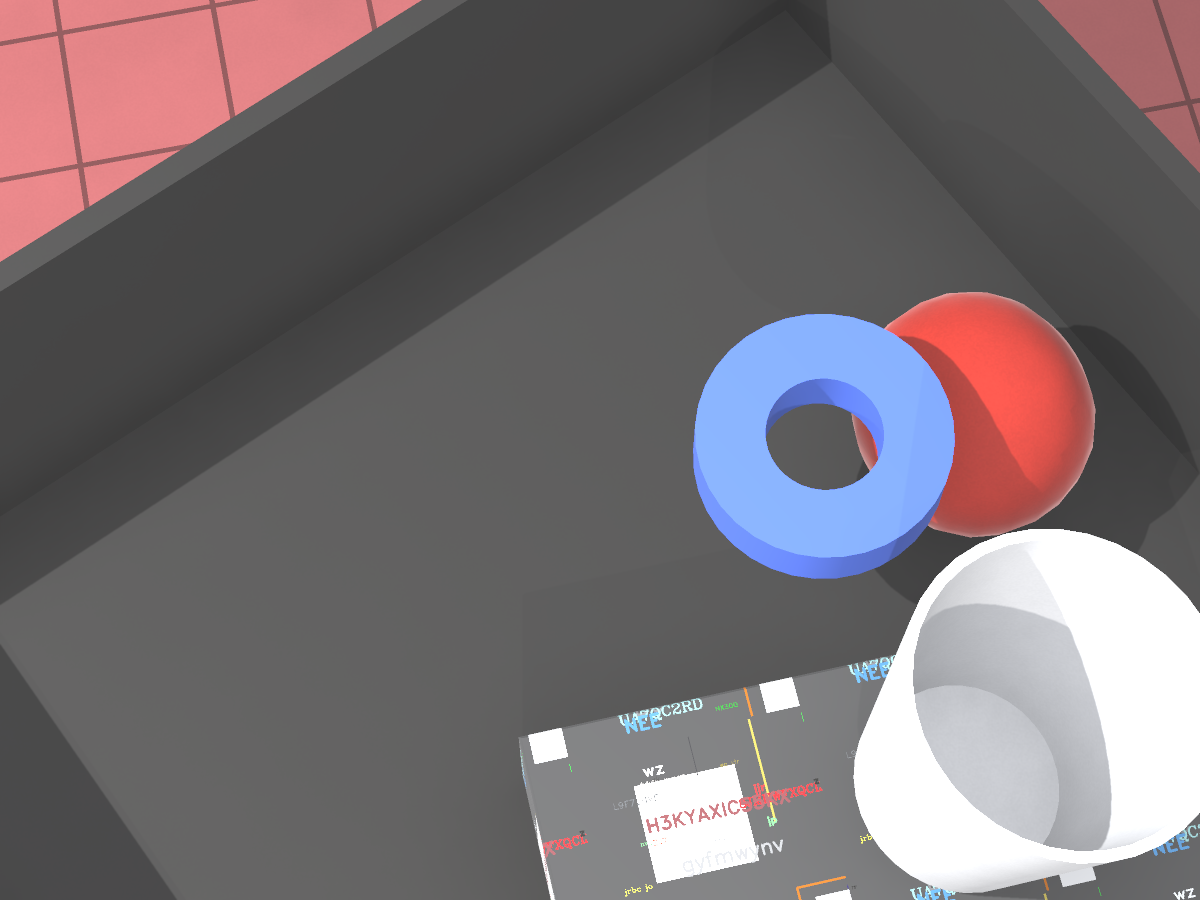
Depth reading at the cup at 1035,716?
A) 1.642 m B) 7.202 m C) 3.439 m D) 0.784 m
D
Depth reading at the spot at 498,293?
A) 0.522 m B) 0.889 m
B
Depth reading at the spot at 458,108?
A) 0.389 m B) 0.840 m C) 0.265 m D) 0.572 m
B
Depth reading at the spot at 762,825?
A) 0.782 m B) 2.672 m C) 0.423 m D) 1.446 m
A
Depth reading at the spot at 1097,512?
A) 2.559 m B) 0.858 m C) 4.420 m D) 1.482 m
B
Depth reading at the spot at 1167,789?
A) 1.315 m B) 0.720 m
B
